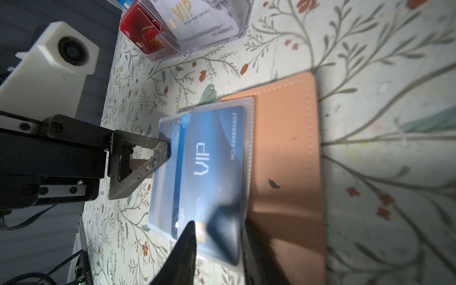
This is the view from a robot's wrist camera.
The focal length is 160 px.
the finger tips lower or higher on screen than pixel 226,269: higher
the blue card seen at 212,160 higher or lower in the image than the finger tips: higher
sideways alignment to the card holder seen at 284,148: 3 cm to the right
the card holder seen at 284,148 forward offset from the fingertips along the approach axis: 1 cm
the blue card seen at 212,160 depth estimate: 10 cm
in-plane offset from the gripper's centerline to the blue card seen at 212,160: 0 cm to the left, 3 cm up
